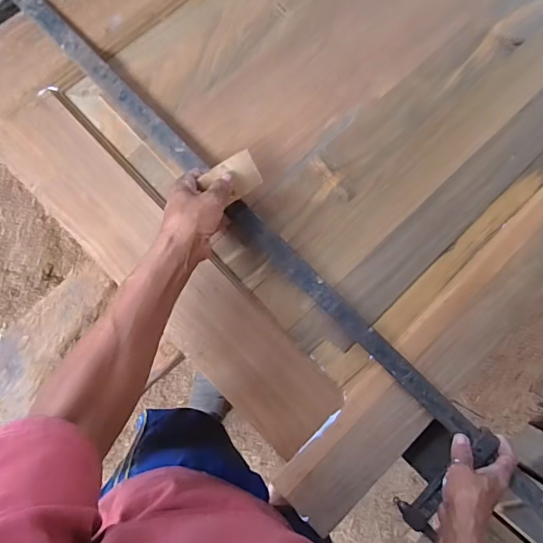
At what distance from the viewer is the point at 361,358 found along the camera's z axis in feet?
2.089

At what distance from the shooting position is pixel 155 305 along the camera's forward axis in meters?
0.498

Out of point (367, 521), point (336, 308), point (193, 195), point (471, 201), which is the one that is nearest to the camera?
point (193, 195)

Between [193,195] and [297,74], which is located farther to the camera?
[297,74]

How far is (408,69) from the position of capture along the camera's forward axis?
0.700 metres

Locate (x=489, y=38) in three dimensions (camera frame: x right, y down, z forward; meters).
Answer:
(0.346, -0.369, 0.714)

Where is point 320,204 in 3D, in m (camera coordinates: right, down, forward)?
(0.072, -0.097, 0.662)

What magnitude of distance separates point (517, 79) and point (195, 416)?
0.821m

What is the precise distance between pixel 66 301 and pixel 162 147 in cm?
24.3

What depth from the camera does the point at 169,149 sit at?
25.08 inches

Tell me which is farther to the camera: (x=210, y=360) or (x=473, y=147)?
(x=473, y=147)

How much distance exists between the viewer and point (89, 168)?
64.6cm

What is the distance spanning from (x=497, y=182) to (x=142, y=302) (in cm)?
54.3

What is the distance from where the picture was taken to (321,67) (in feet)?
2.285

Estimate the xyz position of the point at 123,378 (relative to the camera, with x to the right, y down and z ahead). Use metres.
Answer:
(-0.144, 0.105, 0.462)

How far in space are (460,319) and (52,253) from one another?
3.446ft

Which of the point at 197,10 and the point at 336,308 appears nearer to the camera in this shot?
the point at 336,308

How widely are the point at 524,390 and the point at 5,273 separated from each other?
1.529 m

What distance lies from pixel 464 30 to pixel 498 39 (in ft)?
0.185

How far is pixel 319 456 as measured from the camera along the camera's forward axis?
24.20 inches

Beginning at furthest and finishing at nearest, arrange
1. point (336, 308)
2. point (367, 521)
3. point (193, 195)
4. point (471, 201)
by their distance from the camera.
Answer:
1. point (367, 521)
2. point (471, 201)
3. point (336, 308)
4. point (193, 195)

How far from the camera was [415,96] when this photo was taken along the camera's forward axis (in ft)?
2.277

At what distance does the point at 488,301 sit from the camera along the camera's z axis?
0.642 meters
